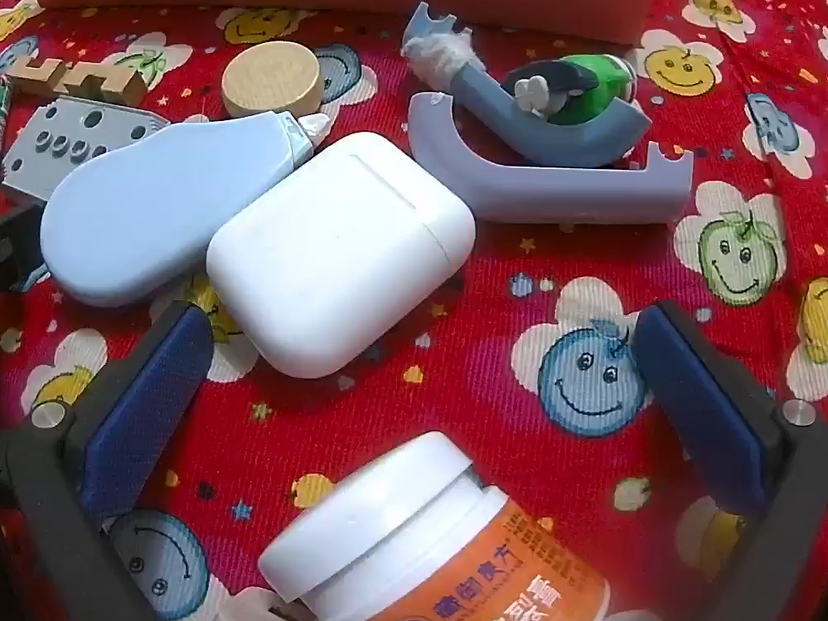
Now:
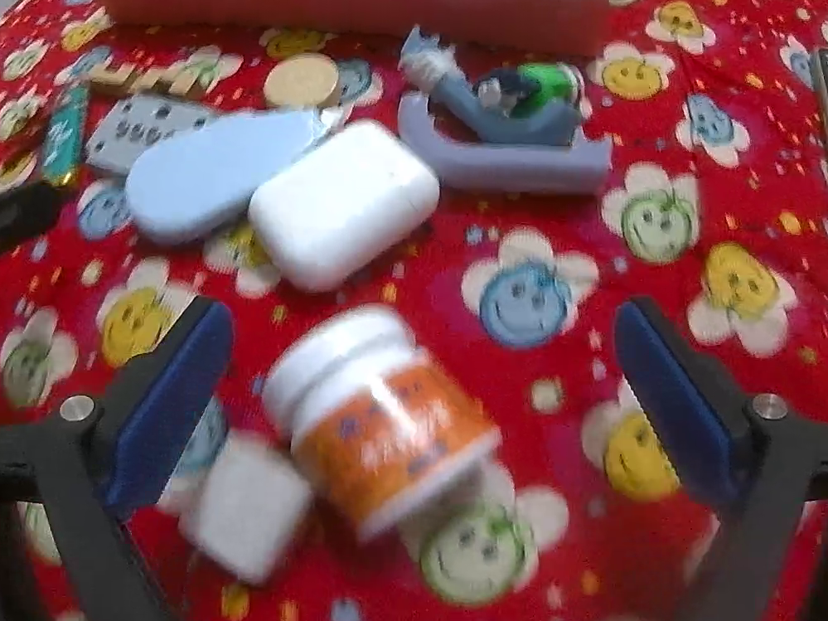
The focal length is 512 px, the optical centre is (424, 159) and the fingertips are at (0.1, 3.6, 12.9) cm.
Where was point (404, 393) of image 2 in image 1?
[489, 572]
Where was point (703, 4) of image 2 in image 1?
out of view
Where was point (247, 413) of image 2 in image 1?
[233, 543]
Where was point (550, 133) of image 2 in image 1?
[612, 143]
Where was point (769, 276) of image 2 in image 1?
out of view
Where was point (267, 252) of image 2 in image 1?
[237, 320]
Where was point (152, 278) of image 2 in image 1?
[85, 355]
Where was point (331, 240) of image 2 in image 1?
[330, 305]
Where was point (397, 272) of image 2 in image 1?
[422, 343]
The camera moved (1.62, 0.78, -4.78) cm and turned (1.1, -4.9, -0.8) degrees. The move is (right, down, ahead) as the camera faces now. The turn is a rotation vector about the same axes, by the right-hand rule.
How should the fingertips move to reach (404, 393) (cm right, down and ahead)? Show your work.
In image 1: (489, 572)
Lens distortion: too large to triangulate
Depth ≈ 9.7 cm
Right of the camera ≈ -0.4 cm
Down from the camera ≈ 4.8 cm
From the fingertips = (right, down, depth) - fingertips = (-0.4, 4.8, 9.7) - (0.1, 3.6, 12.9) = (-0.5, 1.2, -3.2) cm
If I closed now, would that point be between the fingertips? maybe
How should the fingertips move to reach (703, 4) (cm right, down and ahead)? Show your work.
In image 1: out of view, so can't triangulate
Depth ≈ 24.1 cm
Right of the camera ≈ 15.3 cm
Down from the camera ≈ -8.5 cm
From the fingertips = (right, down, depth) - fingertips = (15.3, -8.5, 24.1) - (0.1, 3.6, 12.9) = (15.2, -12.1, 11.2) cm
If I closed now, would that point be between the fingertips? no
